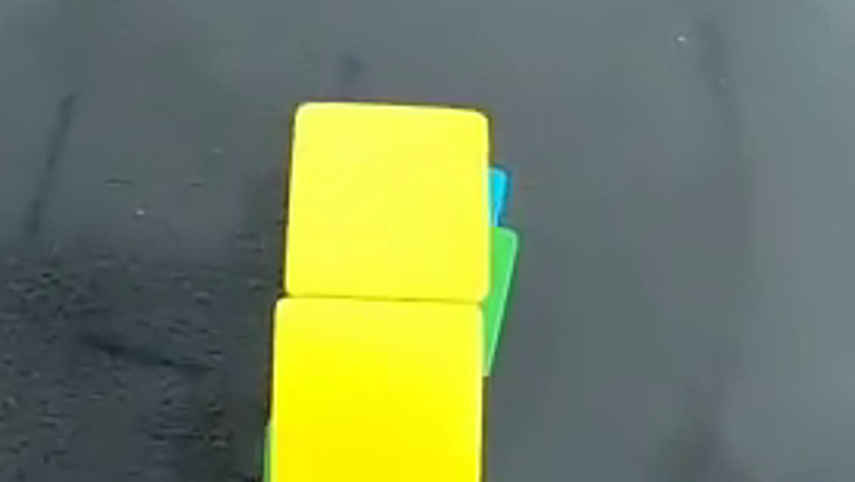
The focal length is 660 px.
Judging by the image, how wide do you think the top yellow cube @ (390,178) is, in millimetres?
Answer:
29 millimetres
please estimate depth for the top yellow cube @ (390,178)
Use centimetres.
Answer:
10 centimetres
